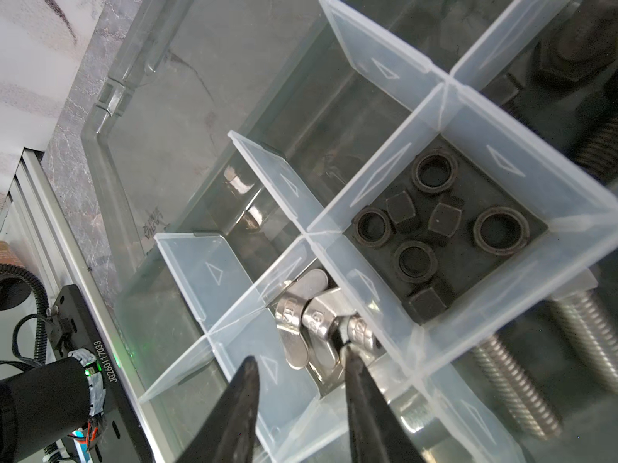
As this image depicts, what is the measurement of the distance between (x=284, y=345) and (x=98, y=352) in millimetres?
224

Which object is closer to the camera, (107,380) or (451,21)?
(451,21)

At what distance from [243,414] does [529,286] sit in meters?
0.092

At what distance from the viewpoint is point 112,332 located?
0.265 metres

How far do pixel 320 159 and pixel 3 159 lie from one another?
1.543ft

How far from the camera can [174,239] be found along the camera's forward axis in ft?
0.511

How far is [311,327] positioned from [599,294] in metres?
0.128

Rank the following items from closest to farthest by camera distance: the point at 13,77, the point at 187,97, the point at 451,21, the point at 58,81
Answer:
the point at 451,21
the point at 187,97
the point at 13,77
the point at 58,81

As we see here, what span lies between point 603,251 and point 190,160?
9.44 inches

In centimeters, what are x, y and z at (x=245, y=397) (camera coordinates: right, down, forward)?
(-1.8, 4.3, 7.3)

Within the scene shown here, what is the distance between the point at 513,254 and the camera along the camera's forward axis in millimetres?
122

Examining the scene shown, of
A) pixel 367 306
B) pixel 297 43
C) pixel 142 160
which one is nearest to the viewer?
pixel 367 306

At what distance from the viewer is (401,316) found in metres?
0.127

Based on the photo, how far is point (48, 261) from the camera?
12.49 inches

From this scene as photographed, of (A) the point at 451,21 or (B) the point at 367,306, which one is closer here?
(B) the point at 367,306

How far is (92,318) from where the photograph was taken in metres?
0.274

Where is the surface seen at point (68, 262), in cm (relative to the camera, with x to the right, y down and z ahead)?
(-28.0, 3.3, 29.5)

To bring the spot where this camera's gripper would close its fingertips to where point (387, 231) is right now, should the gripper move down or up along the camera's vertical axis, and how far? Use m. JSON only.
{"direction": "up", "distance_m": 0.047}

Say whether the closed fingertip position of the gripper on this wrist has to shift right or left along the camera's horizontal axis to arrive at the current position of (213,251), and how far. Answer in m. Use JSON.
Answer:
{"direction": "left", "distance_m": 0.061}

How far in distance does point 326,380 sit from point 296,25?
8.62 inches

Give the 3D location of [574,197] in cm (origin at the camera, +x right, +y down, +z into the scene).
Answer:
(8.0, -1.0, 8.2)

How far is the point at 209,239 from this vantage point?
18.2 cm

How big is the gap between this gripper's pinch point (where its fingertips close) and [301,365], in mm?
66

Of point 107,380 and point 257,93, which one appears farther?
point 107,380

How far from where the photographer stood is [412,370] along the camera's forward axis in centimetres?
9.2

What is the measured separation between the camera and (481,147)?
107 millimetres

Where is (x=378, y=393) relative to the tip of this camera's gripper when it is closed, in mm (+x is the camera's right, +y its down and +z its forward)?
(24, -3, -18)
